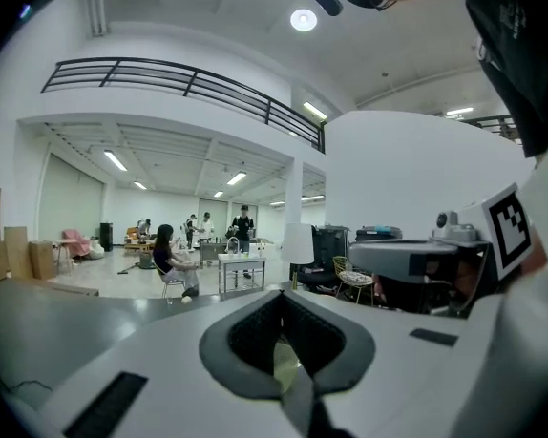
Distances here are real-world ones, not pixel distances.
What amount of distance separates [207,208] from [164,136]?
12.157 ft

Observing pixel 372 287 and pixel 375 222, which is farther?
pixel 375 222

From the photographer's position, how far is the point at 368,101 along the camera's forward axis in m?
4.08

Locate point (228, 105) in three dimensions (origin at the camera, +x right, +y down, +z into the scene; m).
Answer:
(-0.800, -1.996, 2.096)

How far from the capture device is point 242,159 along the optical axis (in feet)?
10.64

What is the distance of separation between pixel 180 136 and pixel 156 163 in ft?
5.37

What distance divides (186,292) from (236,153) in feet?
9.05

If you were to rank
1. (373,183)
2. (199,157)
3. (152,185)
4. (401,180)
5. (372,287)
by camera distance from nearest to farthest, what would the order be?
1. (372,287)
2. (401,180)
3. (373,183)
4. (199,157)
5. (152,185)

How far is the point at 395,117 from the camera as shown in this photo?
1853mm

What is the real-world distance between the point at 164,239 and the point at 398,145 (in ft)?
12.97

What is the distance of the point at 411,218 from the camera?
1.72 m

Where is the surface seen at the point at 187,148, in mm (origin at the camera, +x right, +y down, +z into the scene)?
(-1807, -1482, 2595)

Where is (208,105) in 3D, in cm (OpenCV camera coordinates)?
(-97.5, -169.0, 171.9)

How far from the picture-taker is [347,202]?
106.27 inches

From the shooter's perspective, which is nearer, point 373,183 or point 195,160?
point 373,183

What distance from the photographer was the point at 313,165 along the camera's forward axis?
2.91 meters

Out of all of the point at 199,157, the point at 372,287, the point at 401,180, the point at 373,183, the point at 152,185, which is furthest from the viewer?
the point at 152,185

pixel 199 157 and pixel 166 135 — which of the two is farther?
pixel 199 157

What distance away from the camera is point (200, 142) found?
96.44 inches

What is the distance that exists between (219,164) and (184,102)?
1.91 m

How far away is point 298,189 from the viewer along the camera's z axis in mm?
2695

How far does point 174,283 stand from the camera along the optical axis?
5.475ft

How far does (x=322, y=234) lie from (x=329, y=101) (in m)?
4.09
